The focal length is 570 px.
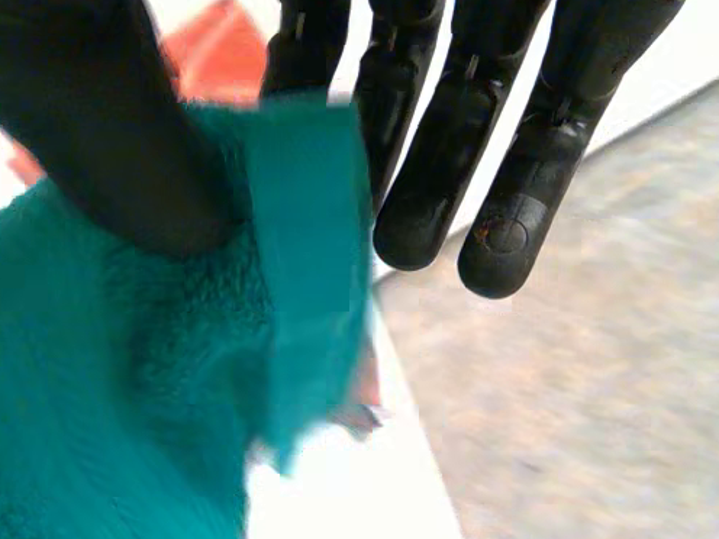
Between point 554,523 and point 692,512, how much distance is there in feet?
0.39

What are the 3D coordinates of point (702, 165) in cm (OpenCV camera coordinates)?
(42.2, -12.8, 73.2)

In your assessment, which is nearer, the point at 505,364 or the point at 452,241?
the point at 505,364

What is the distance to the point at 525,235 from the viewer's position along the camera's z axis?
4.86 inches

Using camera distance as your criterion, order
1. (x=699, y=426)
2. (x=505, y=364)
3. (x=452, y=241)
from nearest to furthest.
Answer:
(x=699, y=426)
(x=505, y=364)
(x=452, y=241)

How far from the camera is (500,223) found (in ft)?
0.41

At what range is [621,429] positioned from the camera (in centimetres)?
59.3

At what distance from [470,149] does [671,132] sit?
779mm

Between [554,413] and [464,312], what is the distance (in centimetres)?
19.0

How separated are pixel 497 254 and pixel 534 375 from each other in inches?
23.34

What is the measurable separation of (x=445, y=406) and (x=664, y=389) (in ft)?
0.78

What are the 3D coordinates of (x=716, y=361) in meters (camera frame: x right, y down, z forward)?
(0.356, 0.092, 0.588)

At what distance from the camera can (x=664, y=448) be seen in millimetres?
564

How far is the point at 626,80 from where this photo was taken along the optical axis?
30.09 inches

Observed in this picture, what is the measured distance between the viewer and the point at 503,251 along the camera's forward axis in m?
0.12

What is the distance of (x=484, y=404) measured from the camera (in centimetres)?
68.4

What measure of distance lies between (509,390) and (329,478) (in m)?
0.36

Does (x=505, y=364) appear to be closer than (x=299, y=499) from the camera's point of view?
No

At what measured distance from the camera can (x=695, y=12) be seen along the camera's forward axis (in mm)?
741

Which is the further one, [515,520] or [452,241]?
[452,241]

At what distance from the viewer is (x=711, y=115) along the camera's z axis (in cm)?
77.0

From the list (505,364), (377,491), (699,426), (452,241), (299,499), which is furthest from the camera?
(452,241)

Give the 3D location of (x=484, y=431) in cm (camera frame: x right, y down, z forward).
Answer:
(14.4, 18.7, 66.4)
